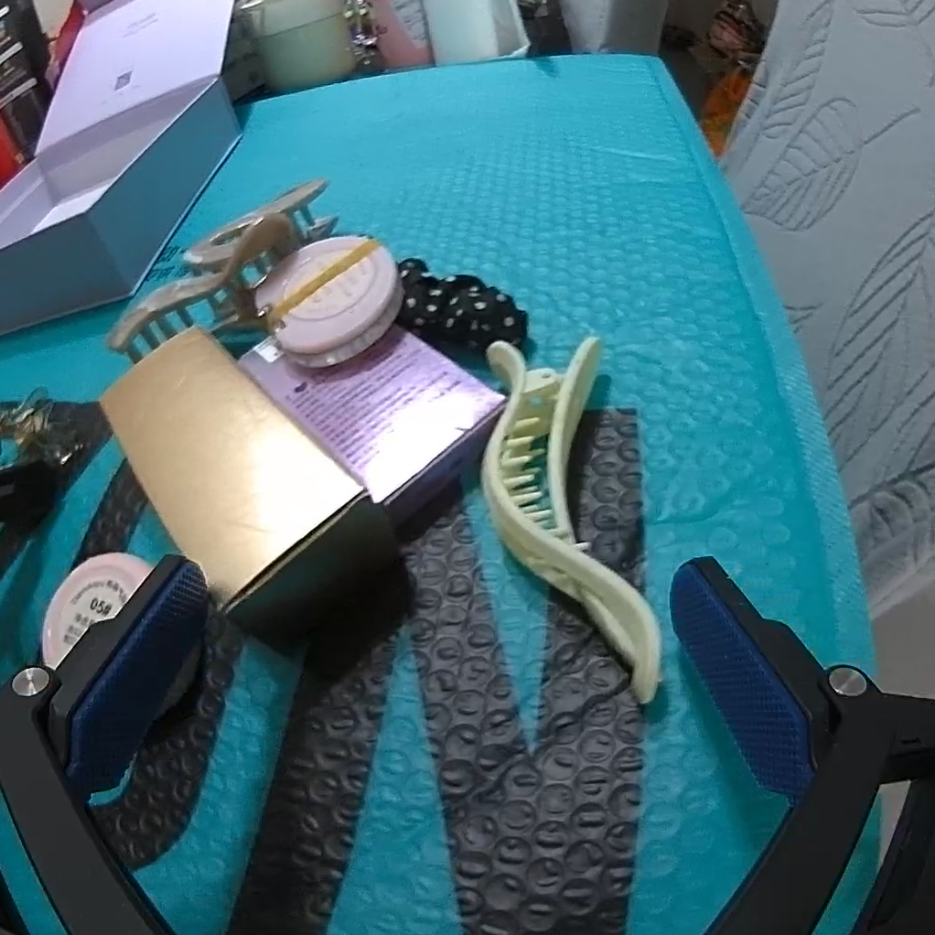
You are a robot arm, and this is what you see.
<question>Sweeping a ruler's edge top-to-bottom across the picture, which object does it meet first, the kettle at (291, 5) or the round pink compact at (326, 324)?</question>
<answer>The kettle.</answer>
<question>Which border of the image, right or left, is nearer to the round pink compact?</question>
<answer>Left.</answer>
